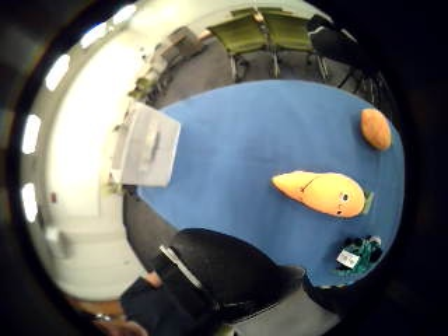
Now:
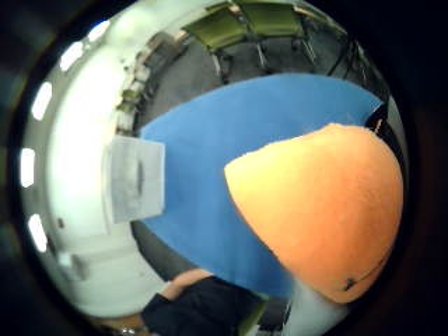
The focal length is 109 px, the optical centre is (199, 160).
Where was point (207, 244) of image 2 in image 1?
[208, 214]
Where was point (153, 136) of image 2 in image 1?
[168, 117]
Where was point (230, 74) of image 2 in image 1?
[244, 79]
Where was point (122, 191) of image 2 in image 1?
[137, 152]
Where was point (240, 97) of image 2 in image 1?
[252, 92]
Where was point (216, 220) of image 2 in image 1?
[220, 189]
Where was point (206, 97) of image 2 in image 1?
[224, 89]
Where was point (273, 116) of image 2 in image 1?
[276, 108]
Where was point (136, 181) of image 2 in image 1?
[152, 146]
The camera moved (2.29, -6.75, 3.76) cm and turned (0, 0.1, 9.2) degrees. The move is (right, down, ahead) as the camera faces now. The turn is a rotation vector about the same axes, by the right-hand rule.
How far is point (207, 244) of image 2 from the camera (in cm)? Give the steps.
In image 1: (208, 214)
Lens distortion: too large to triangulate
Depth by eye ≈ 21.3 cm
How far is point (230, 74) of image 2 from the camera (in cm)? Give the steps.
In image 1: (244, 79)
Lens distortion: too large to triangulate
Depth by eye ≈ 100.6 cm
